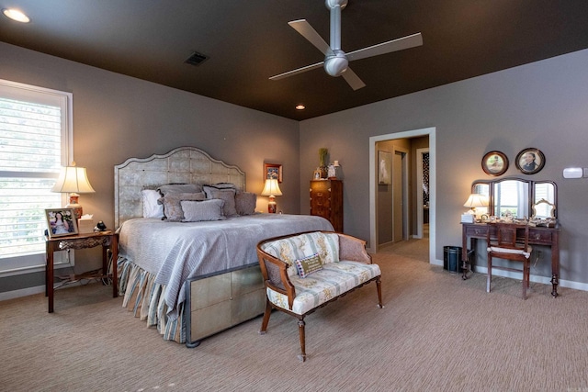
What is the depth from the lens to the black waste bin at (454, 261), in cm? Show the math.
Opposite edges: (452, 245), (452, 272)
True size across the view ≈ 38.7 cm
Size in the image = 272 − 245 = 27 px
Focal length ≈ 280 px
Distance = focal length × true size ÷ size in the image = 280 × 38.7 ÷ 27 = 401.3 cm
